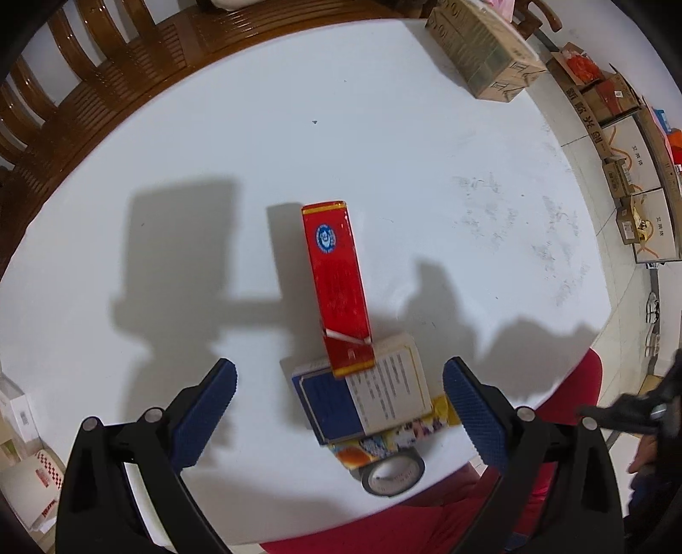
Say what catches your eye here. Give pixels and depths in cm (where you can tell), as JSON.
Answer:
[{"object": "cardboard carton", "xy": [482, 51]}, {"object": "white table", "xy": [213, 141], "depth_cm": 17.0}, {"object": "yellow snack wrapper", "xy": [397, 435], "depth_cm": 15.8}, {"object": "red box", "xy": [337, 281], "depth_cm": 12.6}, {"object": "wooden bench", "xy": [85, 85]}]

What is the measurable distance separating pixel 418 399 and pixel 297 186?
0.171m

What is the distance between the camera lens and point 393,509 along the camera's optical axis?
194 millimetres

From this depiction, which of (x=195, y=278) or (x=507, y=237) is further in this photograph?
(x=507, y=237)

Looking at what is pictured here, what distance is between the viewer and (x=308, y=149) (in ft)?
0.581

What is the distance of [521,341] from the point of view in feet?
0.645

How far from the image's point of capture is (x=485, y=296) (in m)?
0.192

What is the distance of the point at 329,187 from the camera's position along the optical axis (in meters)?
0.179

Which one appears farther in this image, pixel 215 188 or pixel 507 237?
pixel 507 237

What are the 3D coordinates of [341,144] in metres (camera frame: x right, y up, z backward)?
(0.002, 0.109, -0.179)

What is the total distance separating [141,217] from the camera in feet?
0.540

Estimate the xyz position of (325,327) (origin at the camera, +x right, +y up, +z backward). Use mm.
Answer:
(-7, -20, -126)

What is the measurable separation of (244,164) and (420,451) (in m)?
0.277

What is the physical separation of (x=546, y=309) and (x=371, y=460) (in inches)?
8.40

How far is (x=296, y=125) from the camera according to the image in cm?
17.6

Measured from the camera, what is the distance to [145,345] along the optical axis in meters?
0.166

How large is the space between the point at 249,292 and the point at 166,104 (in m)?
0.207
